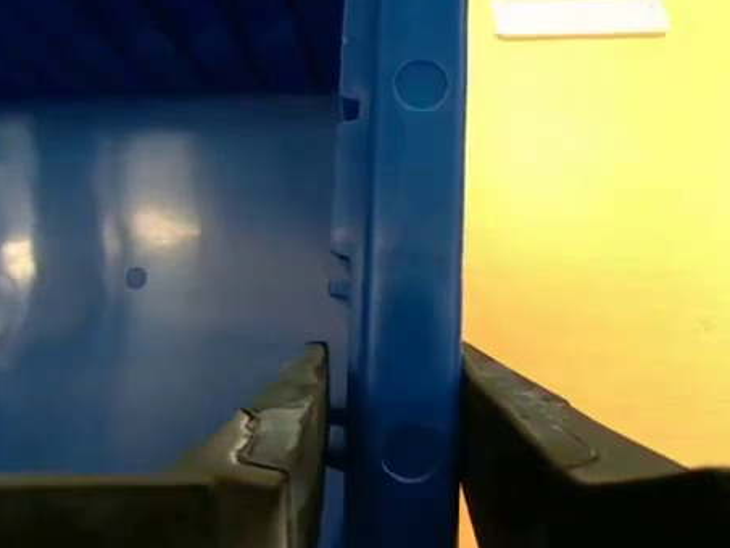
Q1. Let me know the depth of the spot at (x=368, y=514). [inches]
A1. 3 inches.

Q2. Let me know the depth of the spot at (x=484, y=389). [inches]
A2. 3 inches.

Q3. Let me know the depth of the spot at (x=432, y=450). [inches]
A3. 3 inches.

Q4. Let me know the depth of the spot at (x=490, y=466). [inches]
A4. 3 inches.

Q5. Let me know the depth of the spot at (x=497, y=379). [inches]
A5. 3 inches.

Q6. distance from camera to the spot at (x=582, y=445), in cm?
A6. 6 centimeters.

